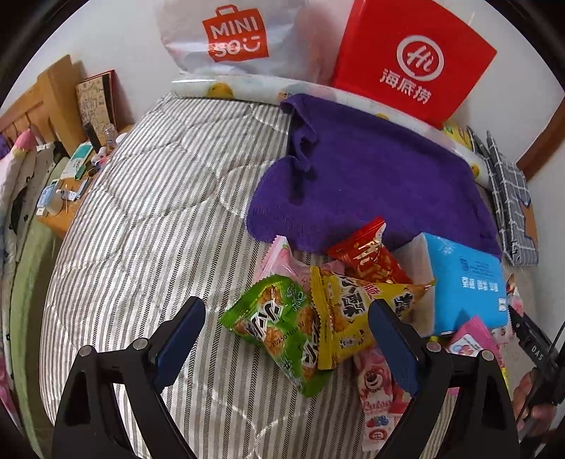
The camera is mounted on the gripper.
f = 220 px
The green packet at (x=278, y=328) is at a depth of 121 mm.
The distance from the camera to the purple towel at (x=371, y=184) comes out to 243 mm.
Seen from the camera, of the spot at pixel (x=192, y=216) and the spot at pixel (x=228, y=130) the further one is the spot at pixel (x=228, y=130).
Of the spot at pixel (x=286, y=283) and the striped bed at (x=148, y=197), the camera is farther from the striped bed at (x=148, y=197).
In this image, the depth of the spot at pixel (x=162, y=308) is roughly 149 mm.
